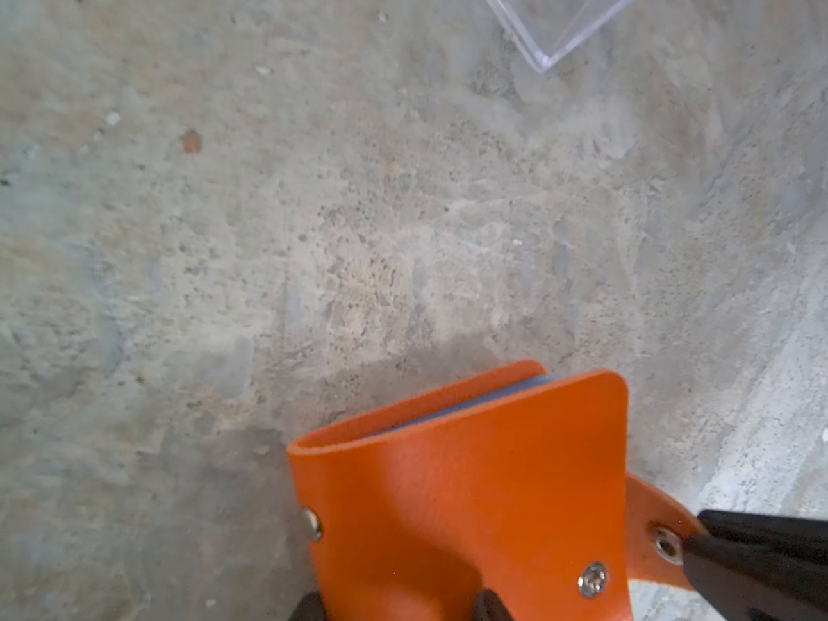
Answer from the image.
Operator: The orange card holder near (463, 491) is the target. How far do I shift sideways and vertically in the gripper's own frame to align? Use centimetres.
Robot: Right 1.4 centimetres, up 2.8 centimetres.
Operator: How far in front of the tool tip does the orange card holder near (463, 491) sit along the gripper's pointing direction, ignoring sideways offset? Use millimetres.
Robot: Approximately 5 millimetres.
